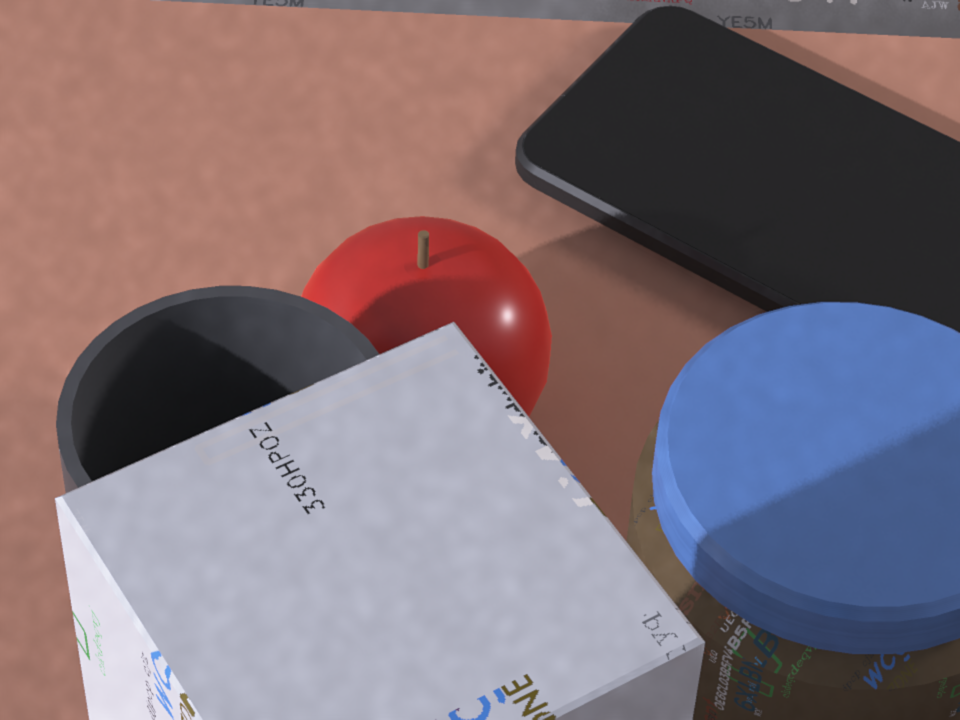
[INFO] lens-to-spot at pixel column 838, row 477 distance: 52 centimeters
[INFO] depth order the spot at pixel column 871, row 398 vs the spot at pixel column 203, row 544 - farther: The spot at pixel column 871, row 398
[INFO] the spot at pixel column 683, row 675 compared to the spot at pixel column 225, row 386, nearer: The spot at pixel column 683, row 675
[INFO] dist the spot at pixel column 225, row 386 to the spot at pixel column 683, row 675: 22 centimeters
[INFO] viewer distance to the spot at pixel column 717, row 12: 200 centimeters
[INFO] distance the spot at pixel column 717, row 12 to the spot at pixel column 634, row 366: 137 centimeters
[INFO] the spot at pixel column 634, row 366 camera depth: 66 centimeters
[INFO] 3D distance between the spot at pixel column 203, row 544 and the spot at pixel column 838, row 477: 17 centimeters
